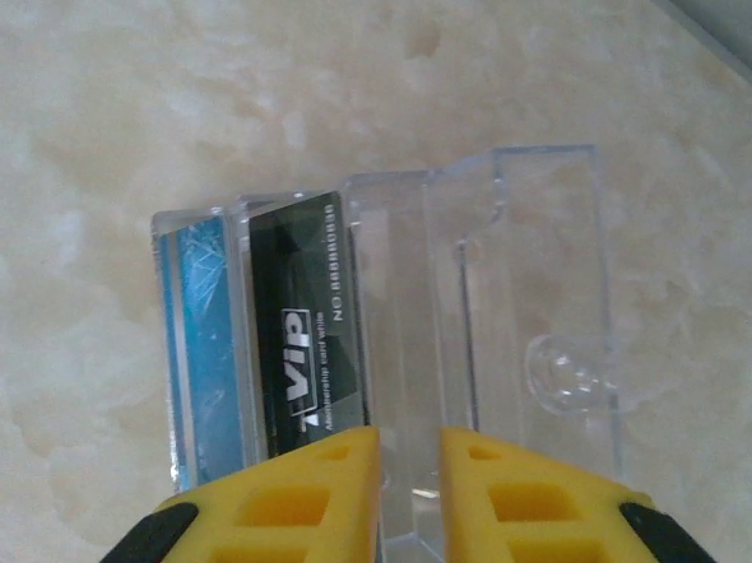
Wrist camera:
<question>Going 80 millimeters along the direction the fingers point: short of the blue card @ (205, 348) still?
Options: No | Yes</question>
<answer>No</answer>
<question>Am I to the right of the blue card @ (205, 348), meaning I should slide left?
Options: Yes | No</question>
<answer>Yes</answer>
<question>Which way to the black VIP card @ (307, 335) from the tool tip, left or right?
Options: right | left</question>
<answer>left</answer>
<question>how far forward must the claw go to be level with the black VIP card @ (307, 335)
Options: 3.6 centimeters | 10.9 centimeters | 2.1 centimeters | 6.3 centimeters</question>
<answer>3.6 centimeters</answer>
